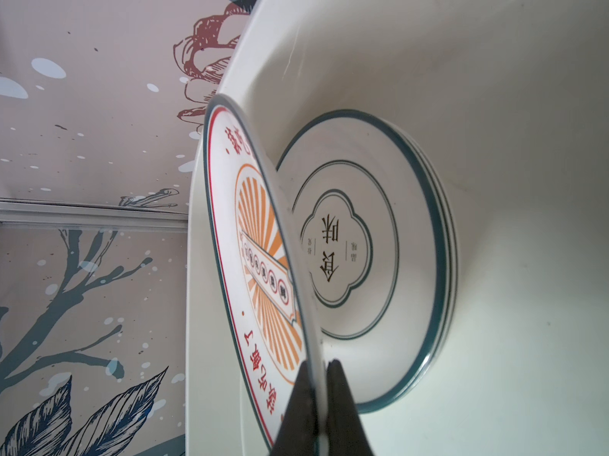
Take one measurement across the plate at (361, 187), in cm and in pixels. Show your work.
True span ≈ 14.5 cm
Edge pixels: (342, 110), (413, 386)
Apparent span = √((413 − 342)² + (386 − 110)²) = 285 px
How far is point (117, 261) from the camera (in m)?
0.573
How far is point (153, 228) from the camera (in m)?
0.618
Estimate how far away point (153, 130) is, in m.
0.338
